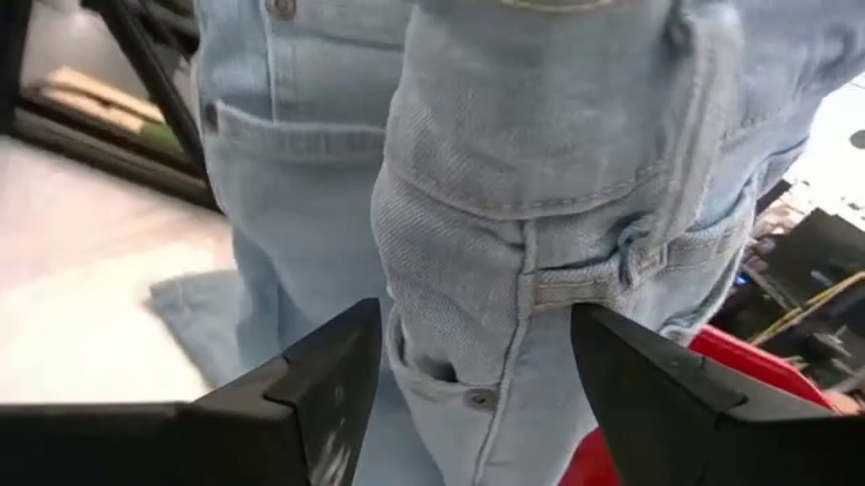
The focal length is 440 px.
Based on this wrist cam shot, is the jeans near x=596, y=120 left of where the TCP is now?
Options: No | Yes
No
